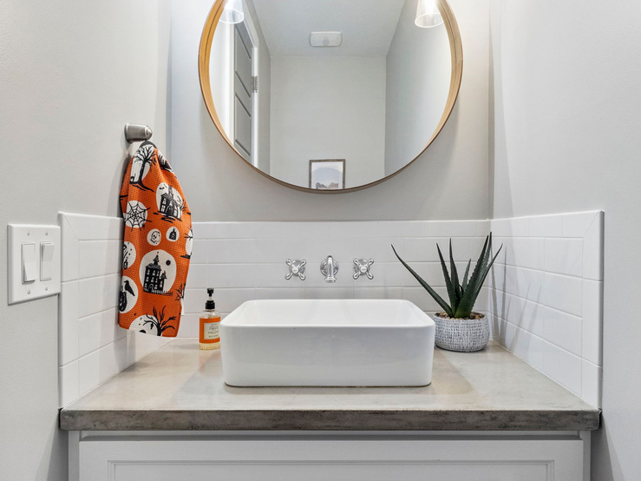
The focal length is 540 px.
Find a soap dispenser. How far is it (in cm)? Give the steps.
Location: (210, 325)
Opposite edges: (210, 350), (211, 288)
Size in pixels = √((211 - 210)² + (350 - 288)²) = 62 px
Physical size ≈ 15.2 cm
Distance from the camera = focal length × physical size / size in pixels = 540 × 15.2 / 62 = 132.4 cm
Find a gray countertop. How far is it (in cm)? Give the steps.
Location: (434, 405)
Opposite edges: (69, 405), (598, 414)
Size in pixels = √((598 - 69)² + (414 - 405)²) = 529 px
Physical size ≈ 95.0 cm
Distance from the camera = focal length × physical size / size in pixels = 540 × 95.0 / 529 = 97.0 cm
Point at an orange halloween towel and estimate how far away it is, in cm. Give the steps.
Location: (153, 245)
Opposite edges: (153, 143), (153, 332)
Size in pixels = 332 - 143 = 189 px
Physical size ≈ 40.2 cm
Distance from the camera = focal length × physical size / size in pixels = 540 × 40.2 / 189 = 114.9 cm
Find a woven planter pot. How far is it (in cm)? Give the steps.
Location: (462, 333)
Opposite edges: (434, 332), (491, 334)
Size in pixels = √((491 - 434)² + (334 - 332)²) = 57 px
Physical size ≈ 13.5 cm
Distance from the camera = focal length × physical size / size in pixels = 540 × 13.5 / 57 = 127.9 cm
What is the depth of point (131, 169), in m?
1.170
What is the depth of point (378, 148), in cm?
147.1
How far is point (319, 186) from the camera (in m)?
1.470
